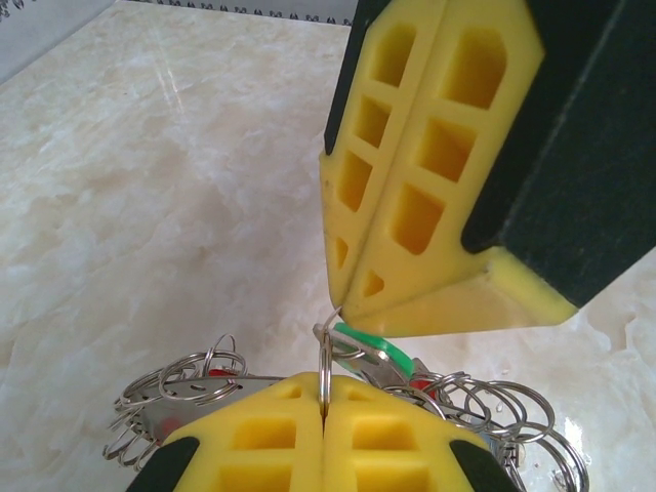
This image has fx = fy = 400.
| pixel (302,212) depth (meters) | 0.328 |
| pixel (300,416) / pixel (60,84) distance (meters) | 0.535 |
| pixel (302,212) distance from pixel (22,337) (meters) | 0.215 |
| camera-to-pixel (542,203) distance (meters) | 0.051 |
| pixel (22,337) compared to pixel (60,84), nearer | pixel (22,337) |
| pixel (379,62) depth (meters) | 0.075 |
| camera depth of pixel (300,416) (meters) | 0.071 |
